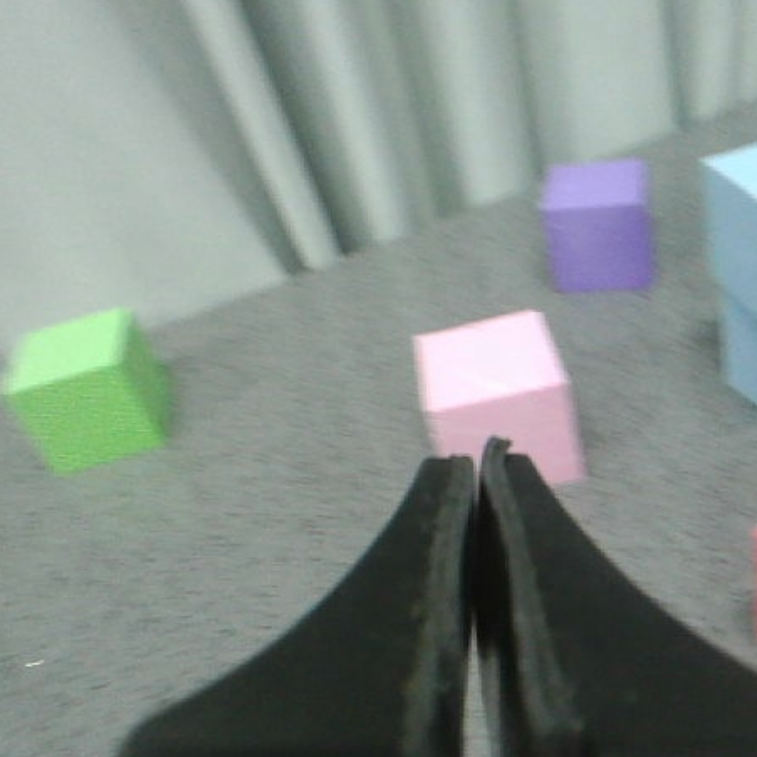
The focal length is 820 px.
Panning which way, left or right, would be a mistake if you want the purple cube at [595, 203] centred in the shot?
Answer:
left
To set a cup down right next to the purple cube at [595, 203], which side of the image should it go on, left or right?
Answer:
right
